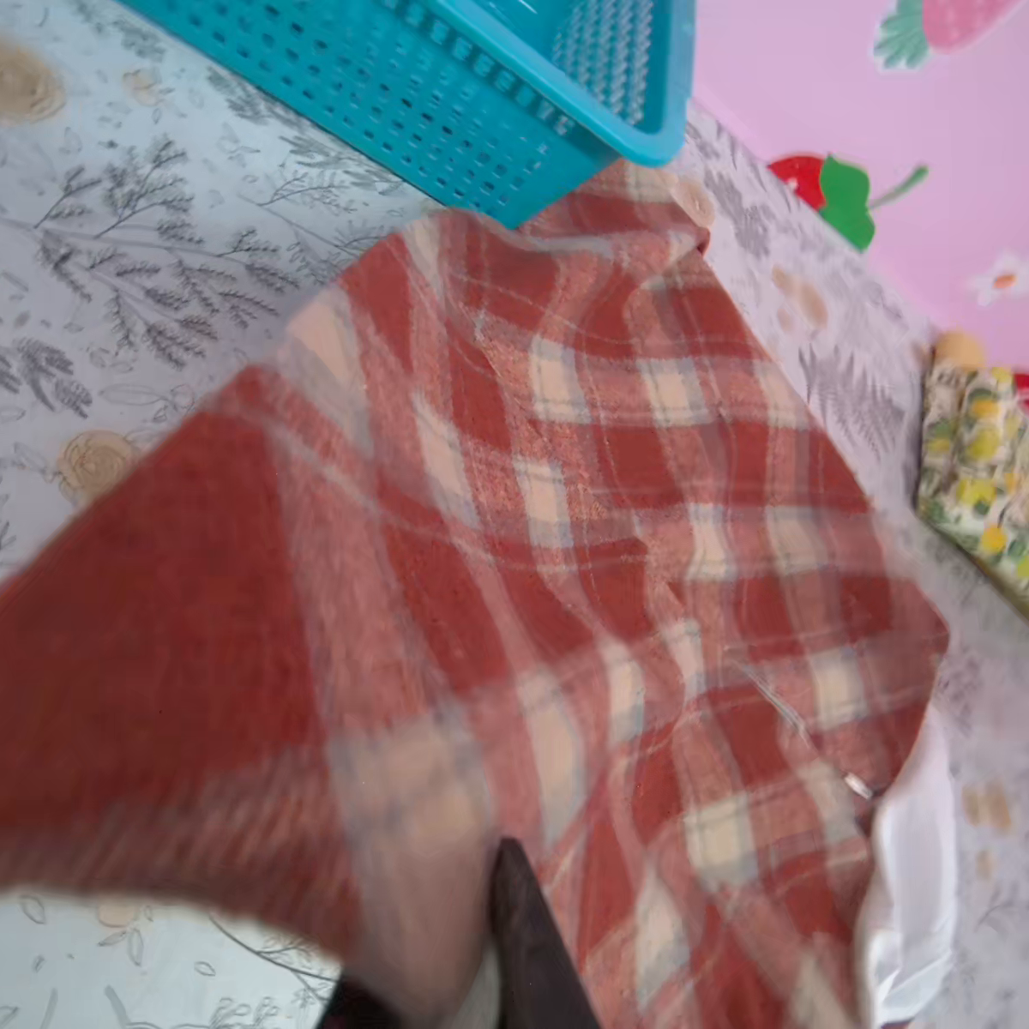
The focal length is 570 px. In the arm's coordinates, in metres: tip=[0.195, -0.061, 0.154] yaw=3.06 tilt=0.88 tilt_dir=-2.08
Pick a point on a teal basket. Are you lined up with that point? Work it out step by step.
Teal basket: pixel (496, 98)
Where the gripper would land, going straight down: (280, 796)
Offset right in the picture ≈ 0.055 m
Offset up in the picture ≈ 0.270 m
Picture right, in the arm's axes = (cos(yaw), sin(yaw)) = (cos(3.06), sin(3.06)) = (-0.997, 0.082)
Picture up, in the arm's axes = (-sin(yaw), cos(yaw)) = (-0.082, -0.997)
Move = offset right × picture right + offset up × picture up = 0.055 × (-0.997, 0.082) + 0.270 × (-0.082, -0.997) = (-0.077, -0.265) m
Goal = tip + move = (0.195, -0.061) + (-0.077, -0.265) = (0.118, -0.326) m
Length of the move = √((-0.077)² + (-0.265)²) = 0.276 m
Lined up (within 0.02 m)? 0.276 ≥ 0.02, so no
